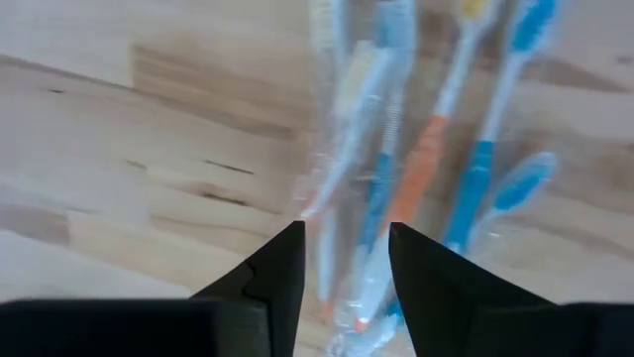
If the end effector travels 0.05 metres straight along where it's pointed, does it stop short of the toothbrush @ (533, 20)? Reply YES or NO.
NO

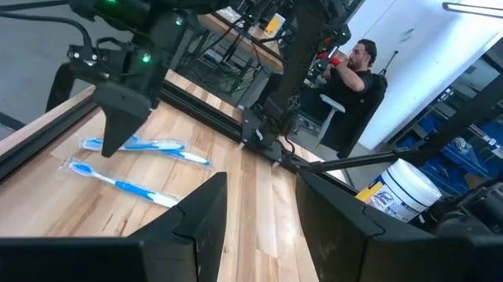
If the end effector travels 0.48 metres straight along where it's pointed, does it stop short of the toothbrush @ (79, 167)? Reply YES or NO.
NO

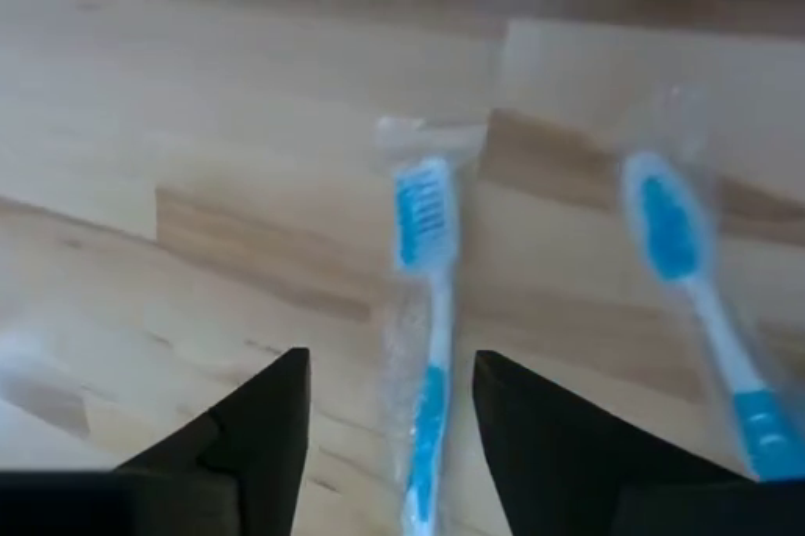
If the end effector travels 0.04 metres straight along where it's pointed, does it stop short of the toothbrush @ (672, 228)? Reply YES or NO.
NO

